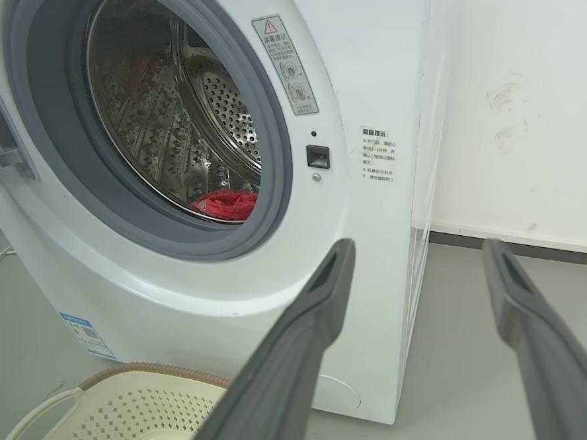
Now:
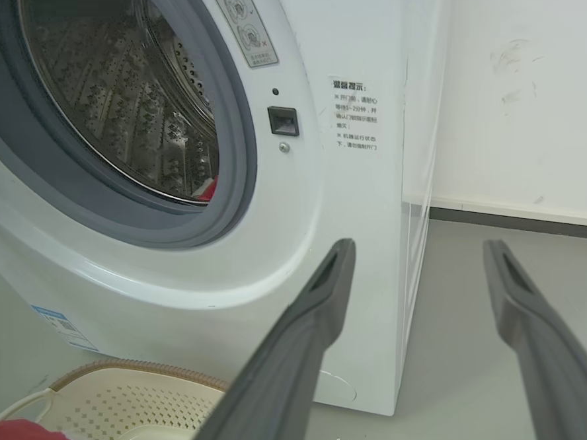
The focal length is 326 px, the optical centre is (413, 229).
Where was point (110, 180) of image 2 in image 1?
[149, 199]
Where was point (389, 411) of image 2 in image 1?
[390, 420]
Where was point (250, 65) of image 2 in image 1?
[295, 113]
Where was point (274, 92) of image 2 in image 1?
[313, 134]
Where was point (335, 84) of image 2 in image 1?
[364, 131]
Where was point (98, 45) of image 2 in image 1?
[139, 79]
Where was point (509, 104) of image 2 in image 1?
[504, 139]
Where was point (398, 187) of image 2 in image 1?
[409, 212]
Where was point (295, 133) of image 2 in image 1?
[327, 166]
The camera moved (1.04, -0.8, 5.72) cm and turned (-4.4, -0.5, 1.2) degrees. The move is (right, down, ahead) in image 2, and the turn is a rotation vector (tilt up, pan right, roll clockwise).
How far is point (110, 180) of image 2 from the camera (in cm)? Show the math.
Match in image 1: (149, 199)
Lens distortion: too large to triangulate
Estimated depth ≈ 42.1 cm
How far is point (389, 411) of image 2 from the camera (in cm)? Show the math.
Match in image 1: (390, 420)
Lens distortion: small
Corrected for the turn = (390, 420) rotated by (4.4, 0.5, -1.2) degrees = (397, 388)
Shift in y = 388 - 411 = -23 px
Pixels from centre = 388 - 229 = 159 px
Depth = (focal length · move down - pixels from centre · move ahead) / shift = (326 · (-0.8) - 159 · 5.72) / (-23) = (-260.8 - 909.48) / (-23) = -1170.28 / (-23) = 50.9 cm
